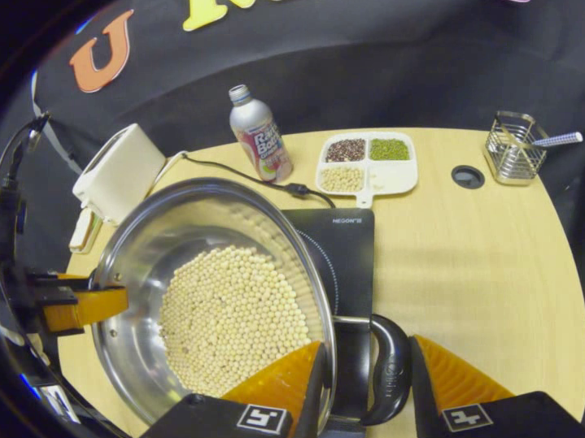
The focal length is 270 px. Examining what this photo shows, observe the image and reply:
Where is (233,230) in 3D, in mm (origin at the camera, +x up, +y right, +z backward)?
(-10, -52, -226)

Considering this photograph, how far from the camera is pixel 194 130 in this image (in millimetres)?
654

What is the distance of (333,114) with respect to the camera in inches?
21.91

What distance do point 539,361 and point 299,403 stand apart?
0.909 feet

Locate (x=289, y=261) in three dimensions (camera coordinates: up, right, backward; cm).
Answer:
(-3.6, -0.3, -19.6)

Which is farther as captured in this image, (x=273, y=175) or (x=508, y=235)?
(x=273, y=175)

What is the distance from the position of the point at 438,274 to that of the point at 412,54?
469mm

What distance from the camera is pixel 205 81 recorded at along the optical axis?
0.52 metres

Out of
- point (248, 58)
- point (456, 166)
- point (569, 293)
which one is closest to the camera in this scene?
point (569, 293)

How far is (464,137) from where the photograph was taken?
15.02 inches

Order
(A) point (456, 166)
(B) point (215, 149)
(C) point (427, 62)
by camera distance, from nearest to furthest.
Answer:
1. (A) point (456, 166)
2. (C) point (427, 62)
3. (B) point (215, 149)

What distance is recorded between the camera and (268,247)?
21.4 cm

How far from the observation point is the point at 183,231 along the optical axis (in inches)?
9.32

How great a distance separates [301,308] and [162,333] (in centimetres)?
16.3

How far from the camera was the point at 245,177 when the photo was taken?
49.0cm

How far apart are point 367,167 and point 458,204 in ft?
0.50

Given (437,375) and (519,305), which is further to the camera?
(519,305)

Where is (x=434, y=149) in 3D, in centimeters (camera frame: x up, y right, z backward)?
(13.9, 22.9, -38.1)

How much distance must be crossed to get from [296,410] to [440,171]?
39.1cm

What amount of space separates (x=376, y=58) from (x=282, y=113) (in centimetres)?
25.5

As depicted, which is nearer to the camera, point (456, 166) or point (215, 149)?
point (456, 166)

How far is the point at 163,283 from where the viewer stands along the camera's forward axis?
249mm

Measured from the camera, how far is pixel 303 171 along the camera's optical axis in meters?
0.45
